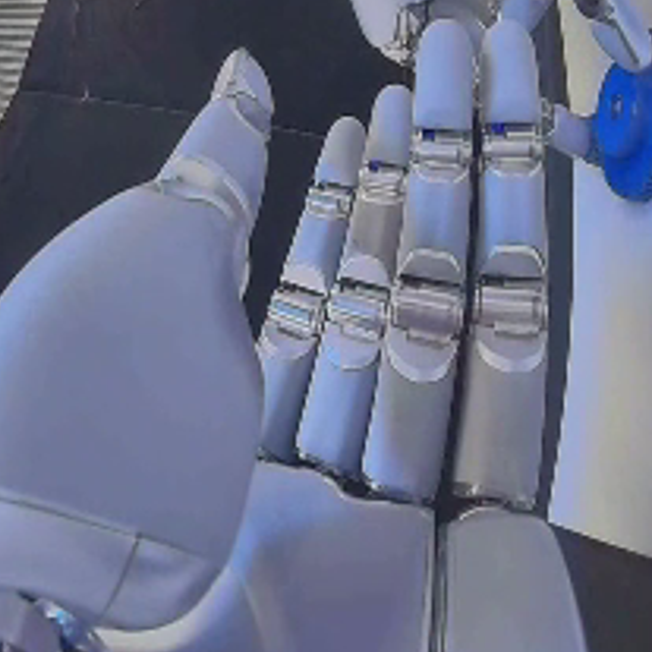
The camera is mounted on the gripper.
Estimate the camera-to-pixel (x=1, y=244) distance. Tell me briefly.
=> Maybe 76.9 centimeters.
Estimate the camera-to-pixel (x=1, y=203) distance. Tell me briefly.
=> Maybe 78.0 centimeters.
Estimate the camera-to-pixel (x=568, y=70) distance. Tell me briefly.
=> Maybe 25.9 centimeters.
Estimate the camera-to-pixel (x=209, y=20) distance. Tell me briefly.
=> Maybe 76.0 centimeters.
